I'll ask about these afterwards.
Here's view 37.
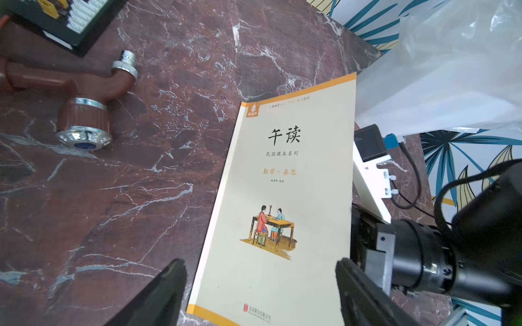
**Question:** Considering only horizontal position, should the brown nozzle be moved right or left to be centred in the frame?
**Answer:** right

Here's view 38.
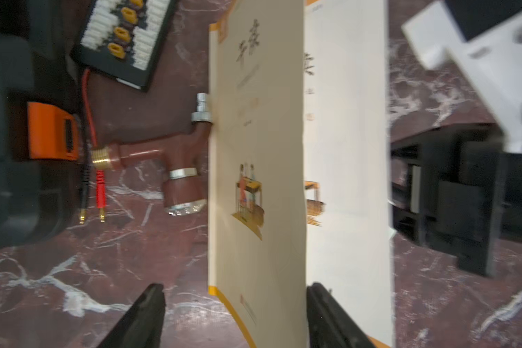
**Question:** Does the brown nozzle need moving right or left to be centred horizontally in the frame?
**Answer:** right

